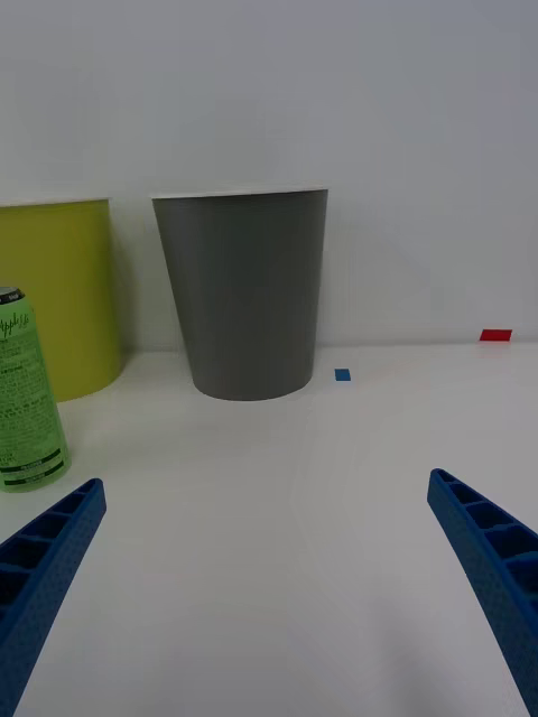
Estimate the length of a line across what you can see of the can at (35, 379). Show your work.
Physical size ≈ 14.6 cm
Endpoints: (35, 318), (35, 489)
Size in pixels = 489 − 318 = 171 px
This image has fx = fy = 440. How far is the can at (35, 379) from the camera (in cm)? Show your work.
Depth = focal length × physical size / size in pixels = 440 × 14.6 / 171 = 37.6 cm
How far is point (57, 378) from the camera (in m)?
0.53
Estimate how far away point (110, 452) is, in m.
0.43
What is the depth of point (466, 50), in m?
0.53
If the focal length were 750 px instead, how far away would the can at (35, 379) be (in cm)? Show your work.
Depth = focal length × physical size / size in pixels = 750 × 14.6 / 171 = 64.0 cm
